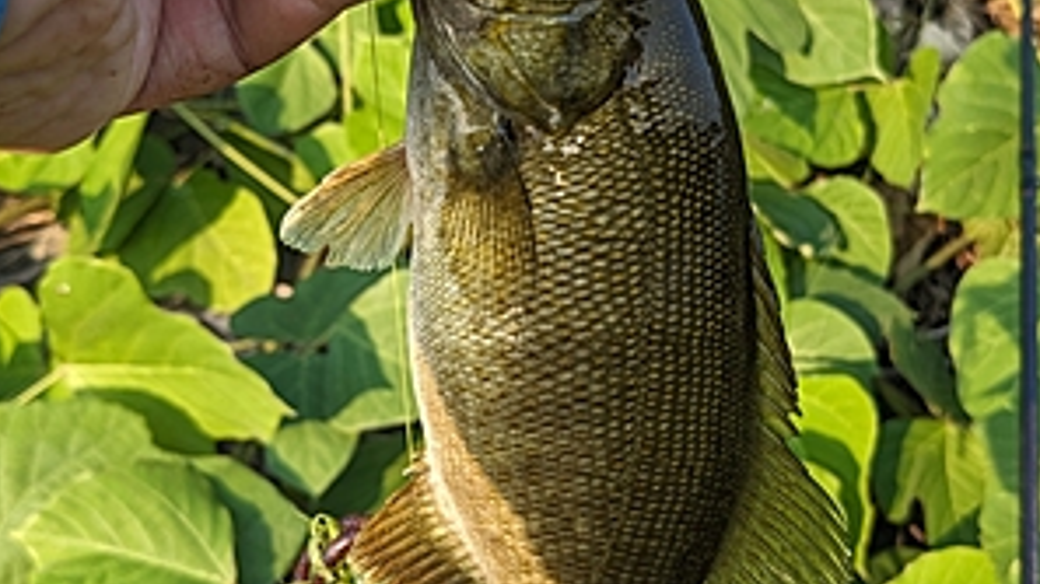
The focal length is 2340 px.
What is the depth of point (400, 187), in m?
0.574
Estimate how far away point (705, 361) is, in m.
0.548
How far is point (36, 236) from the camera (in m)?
0.974
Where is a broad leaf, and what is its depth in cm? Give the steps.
Position in the image: (148, 358)
Endpoints: (40, 288), (271, 435)
Size in the image = √((271 - 40)² + (435 - 288)²) = 274 px
Physical size ≈ 8.7 cm
Distance = focal length · physical size / size in the image = 2340 · 8.7 / 274 = 74.3 cm
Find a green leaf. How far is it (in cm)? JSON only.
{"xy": [1, 505], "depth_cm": 70.4}
